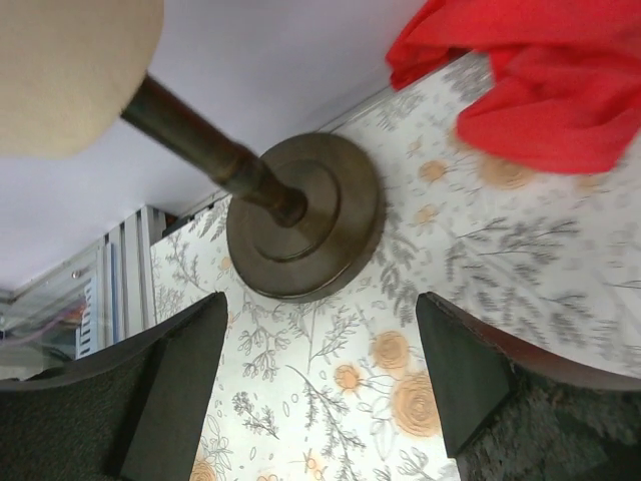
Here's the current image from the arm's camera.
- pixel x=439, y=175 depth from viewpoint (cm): 30.7
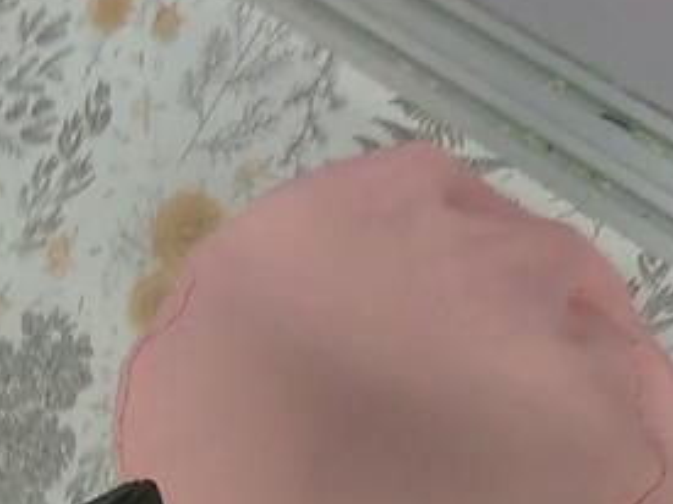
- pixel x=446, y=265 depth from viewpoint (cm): 23.2
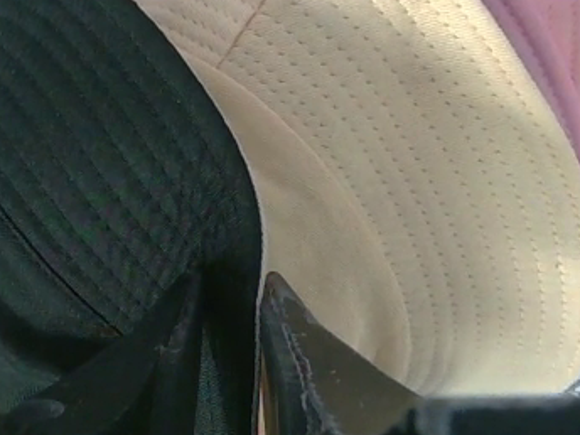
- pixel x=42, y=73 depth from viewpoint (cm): 15.4
